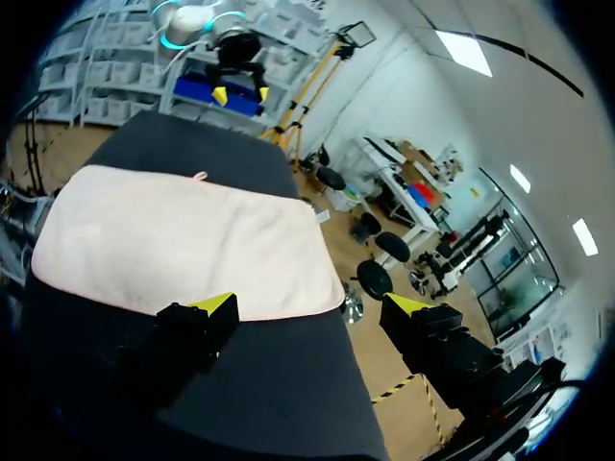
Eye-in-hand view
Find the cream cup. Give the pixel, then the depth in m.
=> The camera can't see the cream cup from here.
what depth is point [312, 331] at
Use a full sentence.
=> Point [312, 331] has a depth from the camera of 0.355 metres.
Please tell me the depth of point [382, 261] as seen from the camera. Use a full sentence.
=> From the lens, point [382, 261] is about 1.729 metres away.
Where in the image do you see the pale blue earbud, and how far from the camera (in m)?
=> I can't see the pale blue earbud here.
